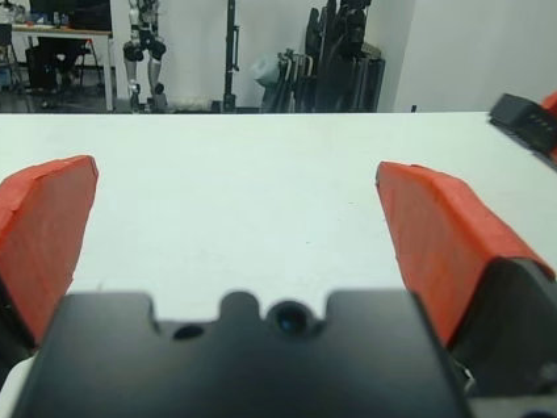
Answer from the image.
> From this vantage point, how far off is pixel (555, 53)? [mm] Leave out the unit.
2144
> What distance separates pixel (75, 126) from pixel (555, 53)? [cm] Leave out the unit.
246.1
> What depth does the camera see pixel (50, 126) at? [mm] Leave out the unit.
452
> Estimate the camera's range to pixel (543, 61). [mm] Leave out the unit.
2156
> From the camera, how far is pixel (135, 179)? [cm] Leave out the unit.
36.4
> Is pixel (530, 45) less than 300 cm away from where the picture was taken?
yes
